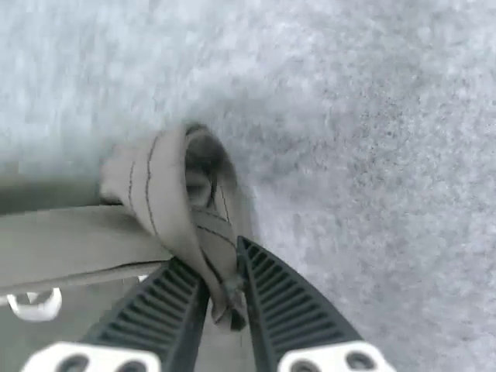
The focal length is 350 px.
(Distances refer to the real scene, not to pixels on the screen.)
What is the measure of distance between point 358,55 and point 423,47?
40 millimetres

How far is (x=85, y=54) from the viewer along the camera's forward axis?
0.661 feet

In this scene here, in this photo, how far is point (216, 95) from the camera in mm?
204

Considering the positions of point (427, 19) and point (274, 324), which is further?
point (427, 19)

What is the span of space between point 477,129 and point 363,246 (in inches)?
3.92

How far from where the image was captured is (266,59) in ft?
0.677

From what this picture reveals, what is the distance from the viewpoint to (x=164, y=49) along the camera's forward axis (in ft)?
0.668

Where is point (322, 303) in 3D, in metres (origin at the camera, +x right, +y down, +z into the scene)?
(0.018, 0.032, 0.095)

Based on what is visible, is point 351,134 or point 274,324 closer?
point 274,324

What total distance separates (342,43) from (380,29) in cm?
2.5

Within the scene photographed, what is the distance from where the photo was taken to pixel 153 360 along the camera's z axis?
7.3 centimetres

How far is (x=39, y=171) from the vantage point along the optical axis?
0.199 m

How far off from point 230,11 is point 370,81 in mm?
93

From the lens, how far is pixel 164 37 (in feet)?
0.669

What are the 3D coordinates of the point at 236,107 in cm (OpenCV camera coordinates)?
(-1.2, -4.6, 20.5)

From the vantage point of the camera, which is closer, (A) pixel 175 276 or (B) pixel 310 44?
(A) pixel 175 276

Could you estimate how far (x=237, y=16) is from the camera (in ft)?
0.676
